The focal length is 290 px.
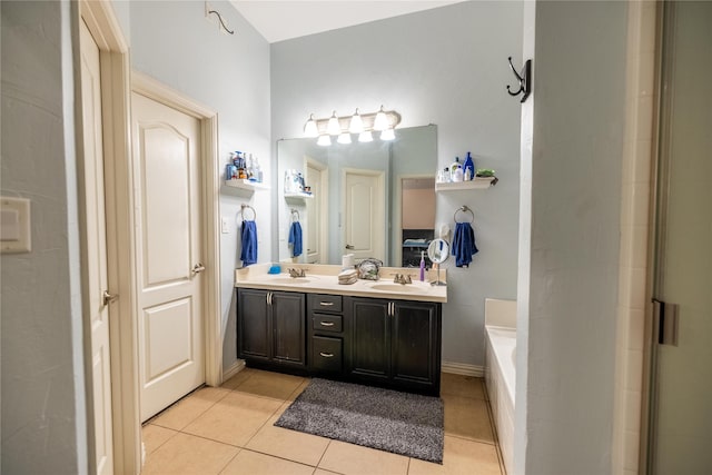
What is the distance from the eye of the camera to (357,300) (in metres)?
2.23

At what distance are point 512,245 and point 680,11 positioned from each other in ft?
6.15

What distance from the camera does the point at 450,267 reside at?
2.51m

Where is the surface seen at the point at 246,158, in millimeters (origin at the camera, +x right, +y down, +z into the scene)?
(-913, -658, 2443)

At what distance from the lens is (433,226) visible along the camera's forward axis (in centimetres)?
254

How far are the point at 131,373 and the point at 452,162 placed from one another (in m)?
2.50

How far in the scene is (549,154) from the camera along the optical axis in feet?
2.52

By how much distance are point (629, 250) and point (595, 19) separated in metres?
0.58

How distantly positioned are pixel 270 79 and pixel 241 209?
1.37 meters

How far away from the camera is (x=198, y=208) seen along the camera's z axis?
2199 millimetres

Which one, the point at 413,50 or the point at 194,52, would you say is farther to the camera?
the point at 413,50

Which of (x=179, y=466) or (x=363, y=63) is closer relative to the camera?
(x=179, y=466)

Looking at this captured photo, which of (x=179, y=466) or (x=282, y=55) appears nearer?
(x=179, y=466)

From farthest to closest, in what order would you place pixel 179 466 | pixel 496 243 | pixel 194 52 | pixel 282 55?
1. pixel 282 55
2. pixel 496 243
3. pixel 194 52
4. pixel 179 466

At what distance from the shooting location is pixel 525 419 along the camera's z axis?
823 millimetres

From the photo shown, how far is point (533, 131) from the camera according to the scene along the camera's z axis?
0.78 metres

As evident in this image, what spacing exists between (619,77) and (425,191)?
5.97ft

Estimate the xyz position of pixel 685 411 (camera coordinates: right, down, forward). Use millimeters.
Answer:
(796, 419, 708)

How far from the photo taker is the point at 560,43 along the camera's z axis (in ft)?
2.46

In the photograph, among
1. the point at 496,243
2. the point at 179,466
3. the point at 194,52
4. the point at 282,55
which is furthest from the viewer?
the point at 282,55

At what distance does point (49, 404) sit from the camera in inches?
26.3

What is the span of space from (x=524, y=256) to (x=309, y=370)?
79.2 inches

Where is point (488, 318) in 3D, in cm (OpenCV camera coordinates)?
(109, 66, 240)
